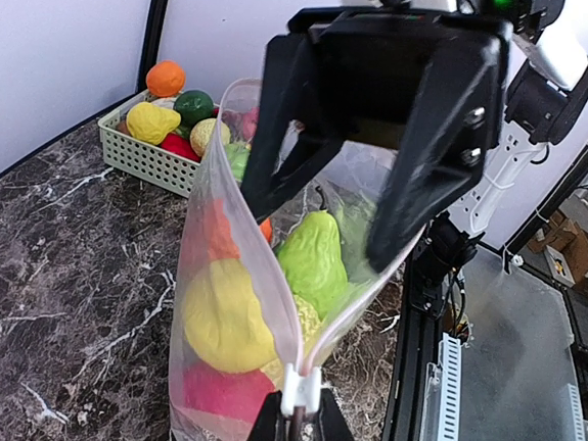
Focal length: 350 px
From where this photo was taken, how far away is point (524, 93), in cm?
36.1 centimeters
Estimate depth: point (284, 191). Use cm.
14.6 centimeters
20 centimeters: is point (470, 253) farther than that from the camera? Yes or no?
yes
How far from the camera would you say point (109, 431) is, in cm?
28.6 centimeters
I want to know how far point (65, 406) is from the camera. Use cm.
28.3 centimeters
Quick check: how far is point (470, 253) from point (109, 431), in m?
0.567 meters
